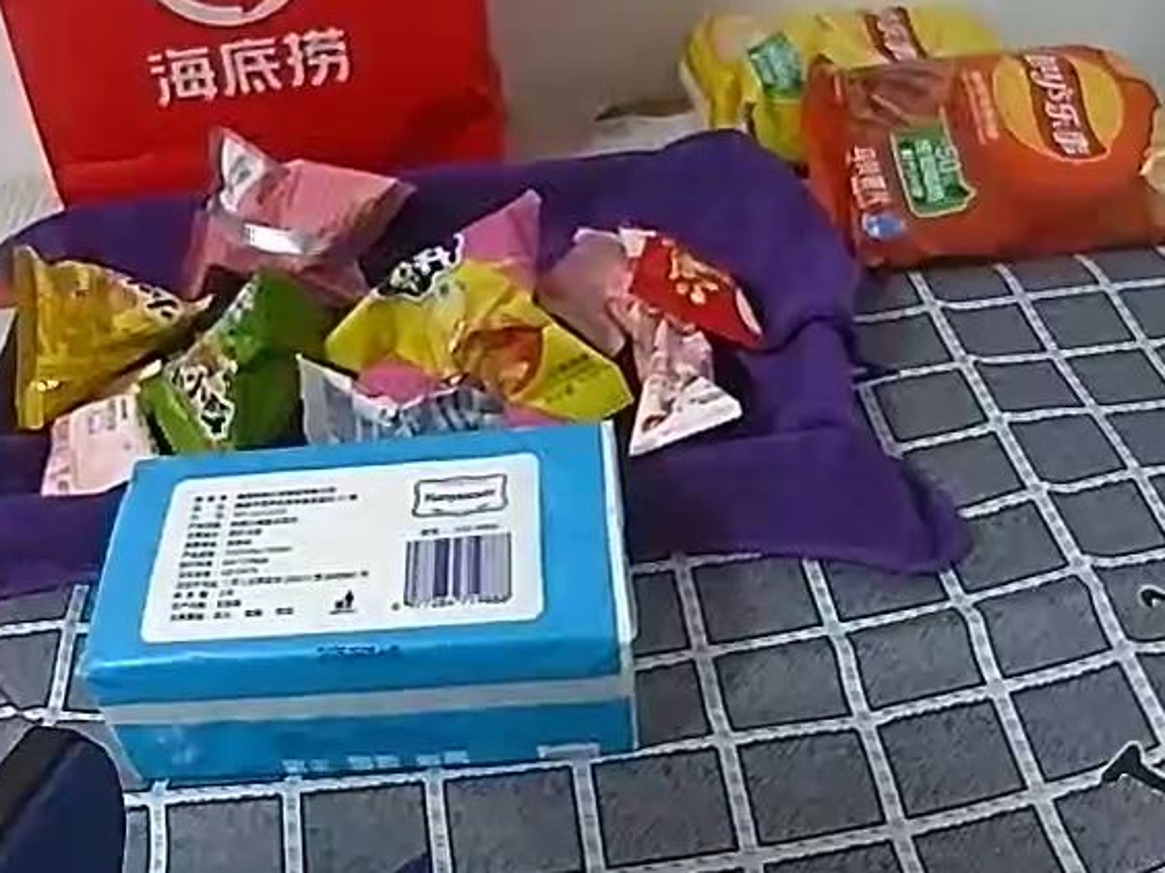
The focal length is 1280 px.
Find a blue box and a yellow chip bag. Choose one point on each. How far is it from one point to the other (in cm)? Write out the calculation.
Blue box: at (423, 598), depth ≈ 33.9 cm
Yellow chip bag: at (743, 67), depth ≈ 61.3 cm
Difference across the image ≈ 23.8 cm
Depth difference = 61.3 - 33.9 = 27.4 cm
Straight-line distance = √(difference across the image² + depth difference²) = √(23.8² + 27.4²) = 36.3 cm
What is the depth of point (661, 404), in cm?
44.0
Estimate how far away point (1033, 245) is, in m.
0.552
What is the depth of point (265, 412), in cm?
45.4
